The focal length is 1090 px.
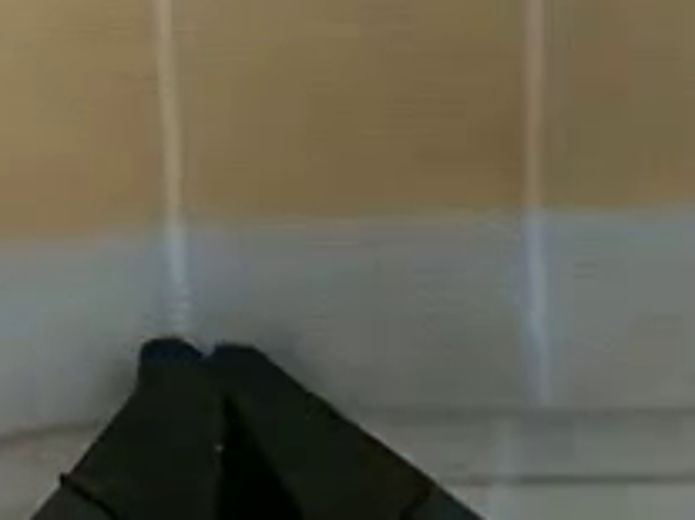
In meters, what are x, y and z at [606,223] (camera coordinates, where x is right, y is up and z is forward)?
(0.025, 0.004, 0.118)

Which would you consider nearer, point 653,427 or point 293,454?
point 293,454

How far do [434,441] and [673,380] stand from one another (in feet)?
0.081

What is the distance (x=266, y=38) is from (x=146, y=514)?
5.8 cm

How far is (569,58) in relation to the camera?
0.377 feet

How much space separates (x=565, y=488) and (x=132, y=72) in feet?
0.206

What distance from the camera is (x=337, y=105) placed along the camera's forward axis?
11.4 centimetres

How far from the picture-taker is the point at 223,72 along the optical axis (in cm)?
11.3

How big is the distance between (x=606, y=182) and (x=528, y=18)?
1.8 cm

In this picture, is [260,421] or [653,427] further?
[653,427]

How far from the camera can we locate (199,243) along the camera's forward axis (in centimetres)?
11.5

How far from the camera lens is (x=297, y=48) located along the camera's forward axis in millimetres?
113

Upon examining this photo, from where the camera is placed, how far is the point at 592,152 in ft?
0.382

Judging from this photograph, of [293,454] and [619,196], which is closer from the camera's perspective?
[293,454]

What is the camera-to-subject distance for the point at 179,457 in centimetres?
7.9

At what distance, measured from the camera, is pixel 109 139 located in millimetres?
113

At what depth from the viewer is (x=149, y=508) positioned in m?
0.071

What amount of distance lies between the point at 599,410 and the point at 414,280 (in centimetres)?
2.3

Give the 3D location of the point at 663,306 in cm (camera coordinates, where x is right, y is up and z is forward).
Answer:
(3.1, -0.5, 11.9)

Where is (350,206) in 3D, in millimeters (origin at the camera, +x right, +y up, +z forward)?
(0, 6, 115)

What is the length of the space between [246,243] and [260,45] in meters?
0.021
